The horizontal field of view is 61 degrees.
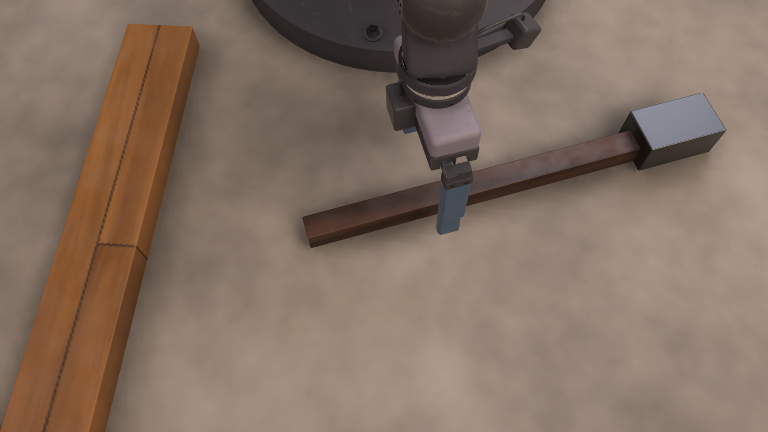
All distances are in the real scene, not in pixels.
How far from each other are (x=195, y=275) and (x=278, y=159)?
0.180 metres

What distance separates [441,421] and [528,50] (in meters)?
0.517

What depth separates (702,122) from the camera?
79.3 centimetres

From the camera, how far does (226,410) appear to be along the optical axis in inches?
27.43

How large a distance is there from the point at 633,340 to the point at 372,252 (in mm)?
310

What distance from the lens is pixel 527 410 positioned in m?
0.694

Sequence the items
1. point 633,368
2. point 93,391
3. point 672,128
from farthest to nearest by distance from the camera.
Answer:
point 672,128 → point 633,368 → point 93,391

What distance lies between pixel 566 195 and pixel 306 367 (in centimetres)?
37.6

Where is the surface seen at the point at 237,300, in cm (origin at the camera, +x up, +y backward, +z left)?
(-9.7, -75.1, 16.9)

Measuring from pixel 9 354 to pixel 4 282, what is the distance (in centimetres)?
8.9

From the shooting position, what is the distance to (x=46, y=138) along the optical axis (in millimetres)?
851

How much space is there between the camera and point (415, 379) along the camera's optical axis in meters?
0.709

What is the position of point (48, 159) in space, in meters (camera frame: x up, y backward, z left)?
(0.073, -0.837, 0.431)

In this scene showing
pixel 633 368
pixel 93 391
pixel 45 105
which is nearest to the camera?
pixel 93 391

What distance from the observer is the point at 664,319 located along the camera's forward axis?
736mm

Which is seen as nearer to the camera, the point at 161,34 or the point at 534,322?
the point at 534,322

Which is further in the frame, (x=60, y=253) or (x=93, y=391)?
(x=60, y=253)

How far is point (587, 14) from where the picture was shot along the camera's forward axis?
936 millimetres

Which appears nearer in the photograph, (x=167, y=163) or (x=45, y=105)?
(x=167, y=163)

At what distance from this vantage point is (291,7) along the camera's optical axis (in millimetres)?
886

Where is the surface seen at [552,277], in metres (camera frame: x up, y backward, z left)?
(-0.072, -0.760, -0.196)

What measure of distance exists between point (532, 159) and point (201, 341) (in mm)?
443

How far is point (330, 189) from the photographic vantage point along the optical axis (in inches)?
32.04
